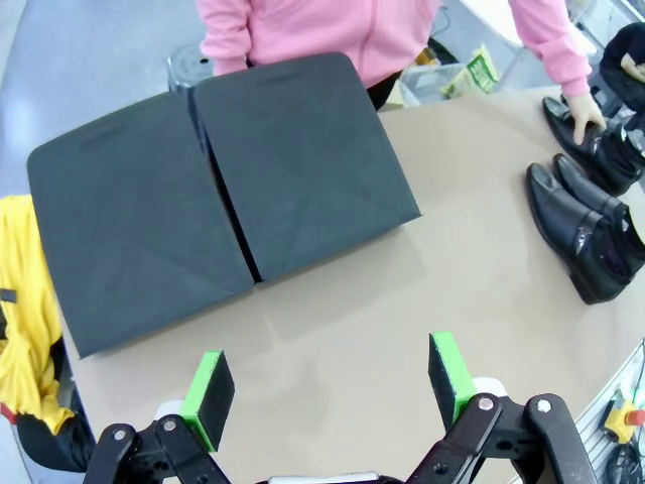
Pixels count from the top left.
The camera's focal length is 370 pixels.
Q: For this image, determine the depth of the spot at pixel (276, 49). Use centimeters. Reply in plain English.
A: The depth of the spot at pixel (276, 49) is 51.3 cm.
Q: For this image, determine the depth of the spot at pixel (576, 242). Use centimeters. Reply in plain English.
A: The depth of the spot at pixel (576, 242) is 49.4 cm.
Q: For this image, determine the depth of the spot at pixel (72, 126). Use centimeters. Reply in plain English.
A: The depth of the spot at pixel (72, 126) is 149.5 cm.
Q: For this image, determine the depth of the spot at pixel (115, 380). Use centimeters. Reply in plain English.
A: The depth of the spot at pixel (115, 380) is 37.1 cm.
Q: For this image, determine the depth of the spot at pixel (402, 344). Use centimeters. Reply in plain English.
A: The depth of the spot at pixel (402, 344) is 44.7 cm.
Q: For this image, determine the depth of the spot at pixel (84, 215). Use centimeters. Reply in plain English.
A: The depth of the spot at pixel (84, 215) is 34.3 cm.
